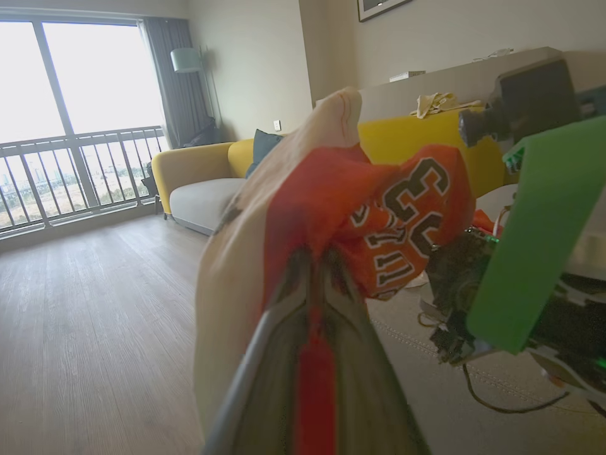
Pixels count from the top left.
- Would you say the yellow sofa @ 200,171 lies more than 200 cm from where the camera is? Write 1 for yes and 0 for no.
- 1
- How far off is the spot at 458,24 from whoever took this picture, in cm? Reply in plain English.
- The depth of the spot at 458,24 is 158.4 cm.
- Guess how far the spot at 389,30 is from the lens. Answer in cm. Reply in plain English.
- The camera is separated from the spot at 389,30 by 190.5 cm.
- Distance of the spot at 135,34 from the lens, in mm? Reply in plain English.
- The distance from the camera to the spot at 135,34 is 3214 mm.
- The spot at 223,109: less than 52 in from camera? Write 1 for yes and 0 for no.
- 0
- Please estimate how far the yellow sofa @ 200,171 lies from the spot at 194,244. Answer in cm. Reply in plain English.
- Going straight from the yellow sofa @ 200,171 to the spot at 194,244 covers 82.5 cm.
